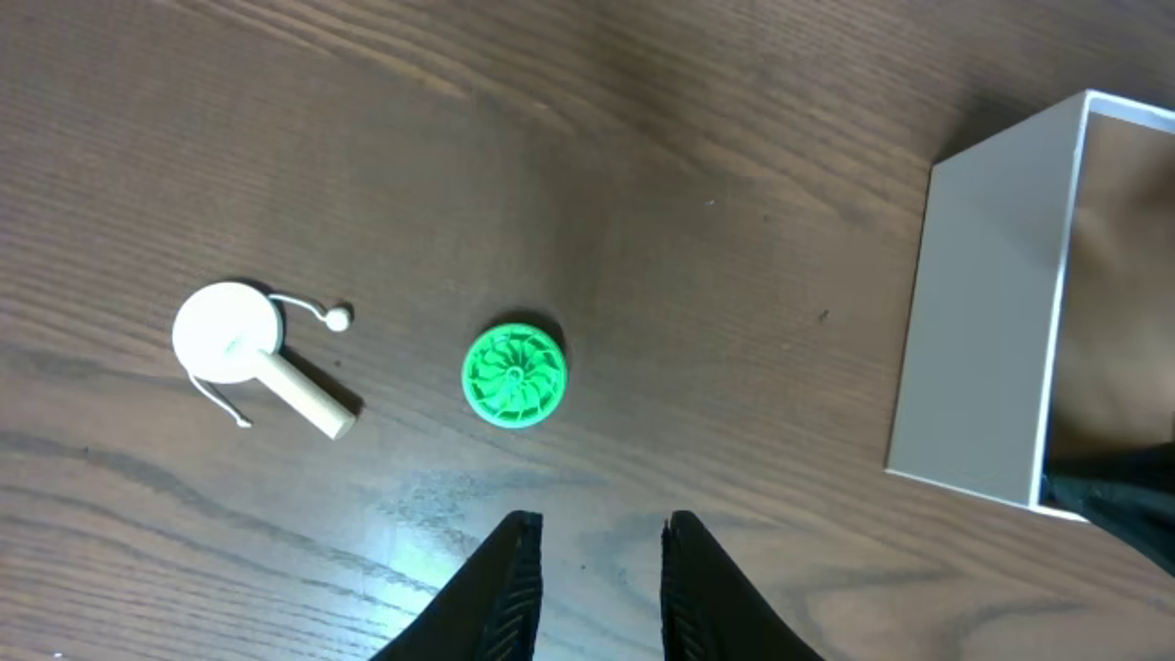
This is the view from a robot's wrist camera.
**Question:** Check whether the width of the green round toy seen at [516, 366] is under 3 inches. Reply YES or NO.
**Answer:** YES

